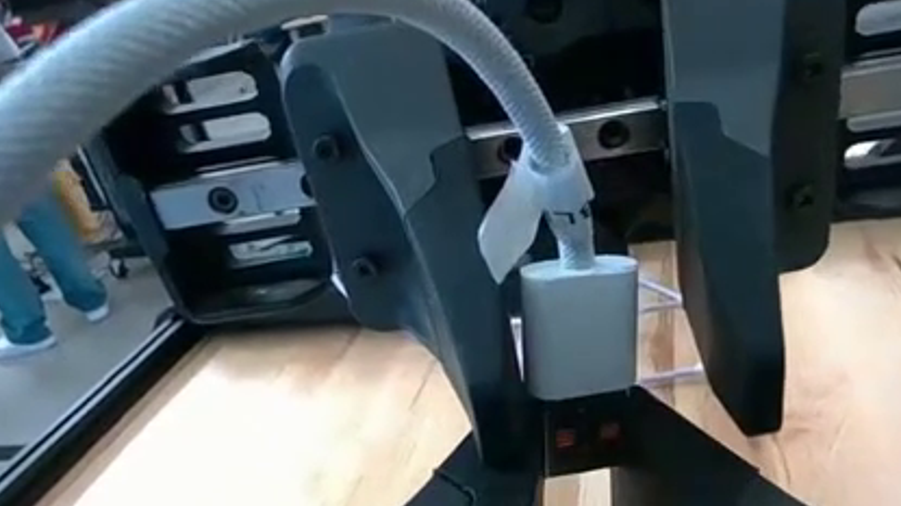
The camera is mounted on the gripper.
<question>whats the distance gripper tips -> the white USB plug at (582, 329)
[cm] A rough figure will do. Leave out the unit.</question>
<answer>3</answer>
